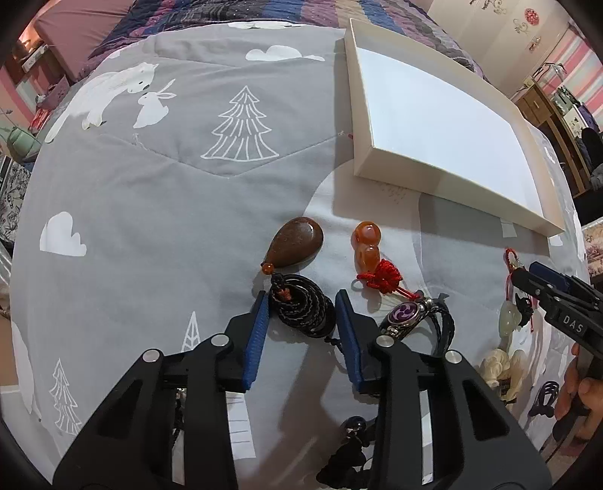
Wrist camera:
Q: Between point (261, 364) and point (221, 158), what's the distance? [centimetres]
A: 13.1 centimetres
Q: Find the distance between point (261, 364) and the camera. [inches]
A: 4.5 inches
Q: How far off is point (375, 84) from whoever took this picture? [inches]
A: 7.5 inches
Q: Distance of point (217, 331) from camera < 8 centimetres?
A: no
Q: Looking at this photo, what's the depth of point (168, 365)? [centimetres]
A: 6.3 centimetres
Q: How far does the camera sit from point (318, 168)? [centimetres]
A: 15.2 centimetres
